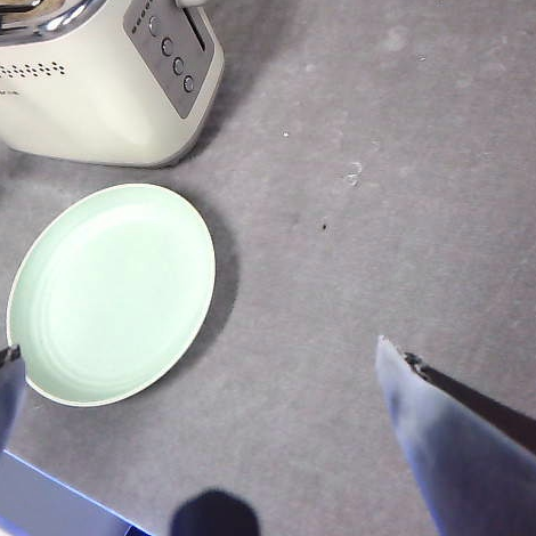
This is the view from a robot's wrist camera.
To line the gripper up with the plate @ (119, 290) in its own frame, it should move 8 cm to the left and 11 cm down.
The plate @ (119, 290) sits 32 cm from the gripper's fingertips.
